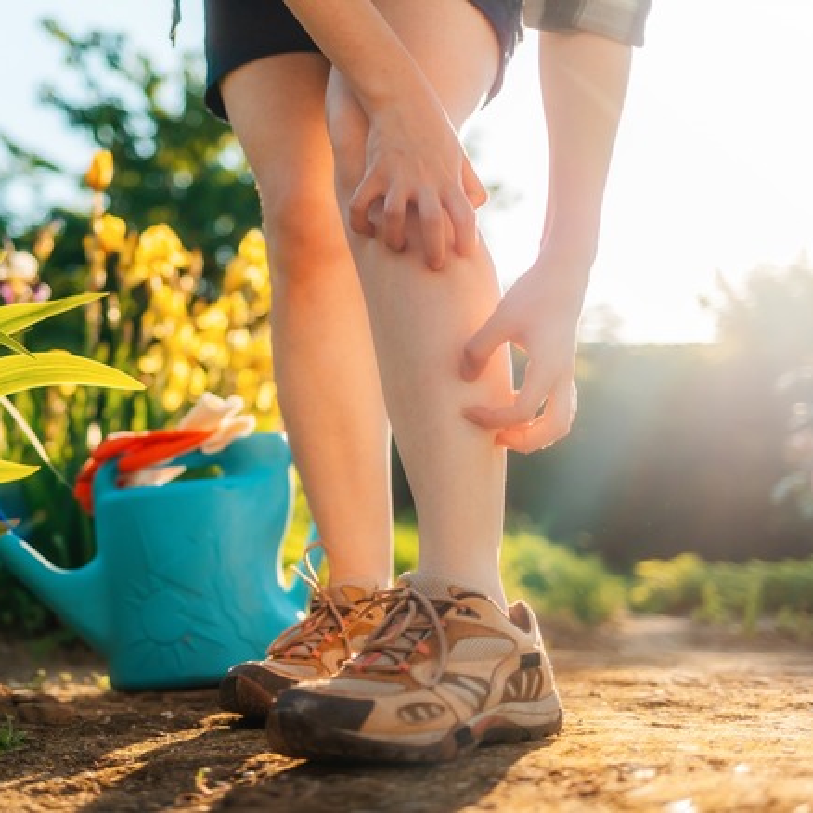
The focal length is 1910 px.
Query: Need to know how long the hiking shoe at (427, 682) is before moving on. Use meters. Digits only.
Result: 0.24
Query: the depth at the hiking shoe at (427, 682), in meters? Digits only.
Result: 1.56
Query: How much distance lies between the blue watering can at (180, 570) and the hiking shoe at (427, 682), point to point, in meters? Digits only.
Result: 0.71
